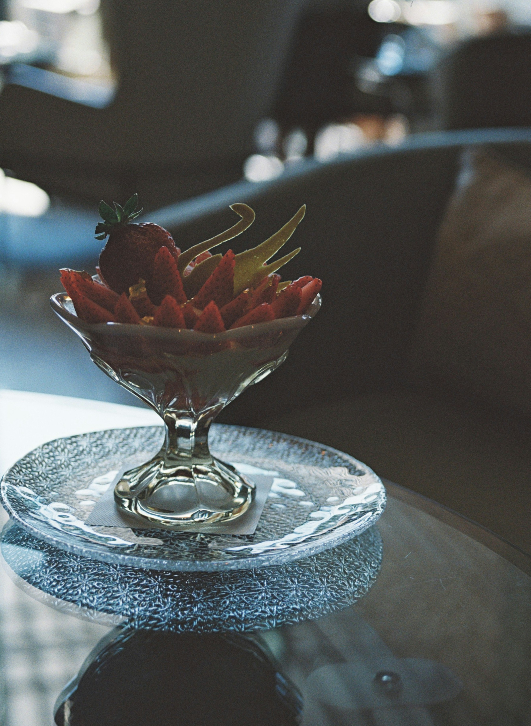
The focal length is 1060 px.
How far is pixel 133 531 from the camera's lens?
0.69m

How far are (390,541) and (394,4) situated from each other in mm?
6914

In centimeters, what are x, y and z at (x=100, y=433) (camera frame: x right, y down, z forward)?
(-14, 6, 88)

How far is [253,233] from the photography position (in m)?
1.22

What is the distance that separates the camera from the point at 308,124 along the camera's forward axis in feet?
14.6

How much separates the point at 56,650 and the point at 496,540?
33 centimetres

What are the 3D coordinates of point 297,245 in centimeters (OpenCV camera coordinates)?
(4, -14, 126)

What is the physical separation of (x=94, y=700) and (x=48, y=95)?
8.99 feet

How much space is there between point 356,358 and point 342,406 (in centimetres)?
13

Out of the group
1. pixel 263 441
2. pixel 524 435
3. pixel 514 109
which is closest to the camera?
pixel 263 441

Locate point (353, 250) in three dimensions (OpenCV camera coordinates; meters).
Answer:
(0.11, -0.14, 1.33)

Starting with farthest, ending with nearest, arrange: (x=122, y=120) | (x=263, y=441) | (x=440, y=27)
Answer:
1. (x=440, y=27)
2. (x=122, y=120)
3. (x=263, y=441)

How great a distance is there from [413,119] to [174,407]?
390 centimetres

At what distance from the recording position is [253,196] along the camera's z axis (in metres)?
1.27

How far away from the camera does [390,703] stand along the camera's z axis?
574mm

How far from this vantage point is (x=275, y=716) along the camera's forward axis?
564 millimetres

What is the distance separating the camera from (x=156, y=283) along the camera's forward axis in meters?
0.71

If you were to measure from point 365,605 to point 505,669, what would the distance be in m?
0.10

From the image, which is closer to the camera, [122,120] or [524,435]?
[524,435]

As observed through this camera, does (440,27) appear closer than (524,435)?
No

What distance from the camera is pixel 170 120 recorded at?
3.09m

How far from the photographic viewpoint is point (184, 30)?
2.99 meters
